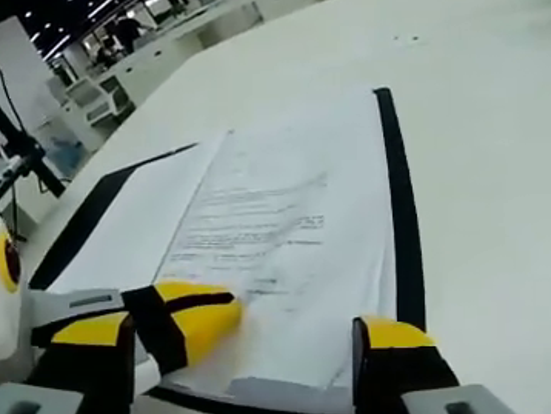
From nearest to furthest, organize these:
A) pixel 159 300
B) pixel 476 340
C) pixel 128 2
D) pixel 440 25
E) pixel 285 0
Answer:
pixel 476 340, pixel 159 300, pixel 440 25, pixel 285 0, pixel 128 2

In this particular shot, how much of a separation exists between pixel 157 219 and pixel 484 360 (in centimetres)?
31.1

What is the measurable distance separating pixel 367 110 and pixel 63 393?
0.322 metres

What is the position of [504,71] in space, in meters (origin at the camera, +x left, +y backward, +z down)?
(-0.249, -0.260, -0.134)

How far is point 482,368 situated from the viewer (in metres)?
0.119

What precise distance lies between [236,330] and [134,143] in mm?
511

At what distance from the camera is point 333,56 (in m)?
0.469

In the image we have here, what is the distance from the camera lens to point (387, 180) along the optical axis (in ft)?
0.743

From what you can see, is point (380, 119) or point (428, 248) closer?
point (428, 248)

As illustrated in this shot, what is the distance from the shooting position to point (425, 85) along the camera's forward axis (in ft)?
0.994

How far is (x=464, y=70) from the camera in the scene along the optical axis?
0.956 ft

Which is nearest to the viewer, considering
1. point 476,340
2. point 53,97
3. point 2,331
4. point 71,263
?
point 2,331

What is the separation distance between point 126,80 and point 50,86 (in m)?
1.357

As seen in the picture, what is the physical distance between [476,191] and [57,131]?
4.336 metres

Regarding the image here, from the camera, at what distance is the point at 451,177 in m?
0.209

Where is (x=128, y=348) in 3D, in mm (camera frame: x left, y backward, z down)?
(44, -86, 45)

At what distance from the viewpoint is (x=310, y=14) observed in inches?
30.87

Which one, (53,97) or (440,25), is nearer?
(440,25)

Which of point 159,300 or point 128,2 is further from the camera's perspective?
point 128,2

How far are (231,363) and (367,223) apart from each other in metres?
0.119

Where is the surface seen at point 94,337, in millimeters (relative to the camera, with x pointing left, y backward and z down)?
(54, -84, 42)

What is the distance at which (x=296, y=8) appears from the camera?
1.993 meters

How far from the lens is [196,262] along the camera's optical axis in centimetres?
24.6
